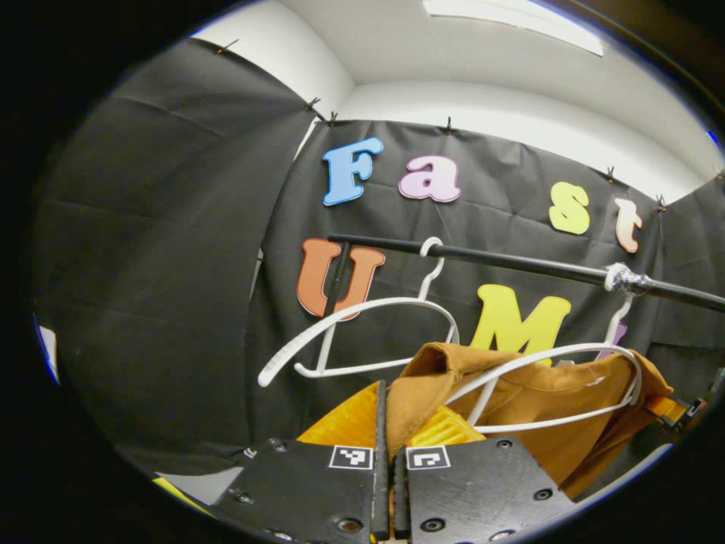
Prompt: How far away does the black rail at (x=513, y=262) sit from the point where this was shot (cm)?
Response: 21.7 cm

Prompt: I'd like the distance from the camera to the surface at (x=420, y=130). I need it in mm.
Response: 849 mm

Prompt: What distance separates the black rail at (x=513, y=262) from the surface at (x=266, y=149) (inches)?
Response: 37.6 in

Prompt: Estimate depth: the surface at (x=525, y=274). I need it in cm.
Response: 61.7 cm

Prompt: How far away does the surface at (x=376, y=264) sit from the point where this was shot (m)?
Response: 0.777 m

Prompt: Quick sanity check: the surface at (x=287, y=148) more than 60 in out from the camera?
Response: nope

